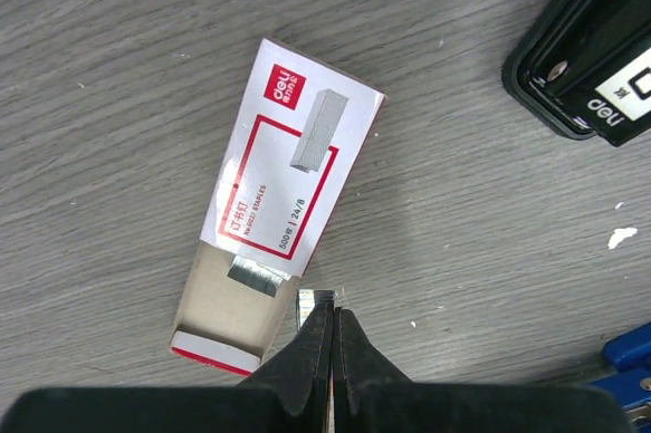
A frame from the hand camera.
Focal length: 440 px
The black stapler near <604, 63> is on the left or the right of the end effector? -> right
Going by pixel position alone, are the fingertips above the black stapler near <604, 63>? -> no
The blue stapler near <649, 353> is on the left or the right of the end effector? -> right
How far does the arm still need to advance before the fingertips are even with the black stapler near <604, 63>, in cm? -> 1.6
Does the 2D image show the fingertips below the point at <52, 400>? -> no
